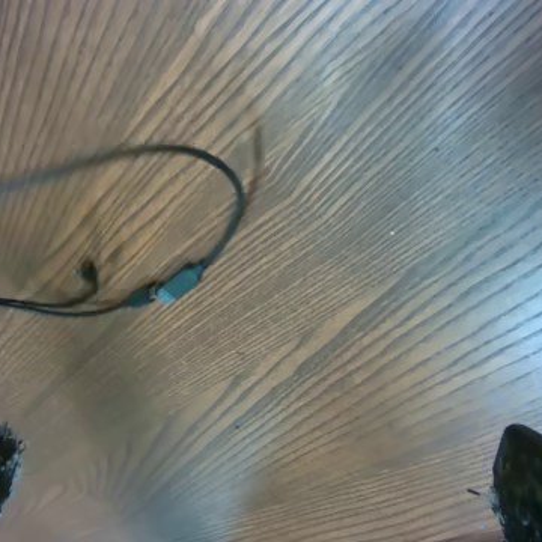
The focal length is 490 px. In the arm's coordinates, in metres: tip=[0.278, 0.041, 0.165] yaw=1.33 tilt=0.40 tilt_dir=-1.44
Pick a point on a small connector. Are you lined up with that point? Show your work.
Small connector: pixel (185, 279)
Where the gripper would land: (399, 157)
Gap right in the image ≈ -0.125 m
Gap up in the image ≈ -0.102 m
Image right, in the arm's axes = (cos(yaw), sin(yaw)) = (cos(1.33), sin(1.33)) = (0.238, 0.971)
Image up, in the arm's axes = (-sin(yaw), cos(yaw)) = (-0.971, 0.238)
Move = gap right · image right + gap up · image up = -0.125 · (0.238, 0.971) + (-0.102) · (-0.971, 0.238) = (0.069, -0.146) m
New position = tip + move = (0.278, 0.041) + (0.069, -0.146) = (0.347, -0.105) m
Distance to move = √(0.069² + (-0.146)²) = 0.161 m
Lined up (within 0.02 m)? 0.161 ≥ 0.02, so no
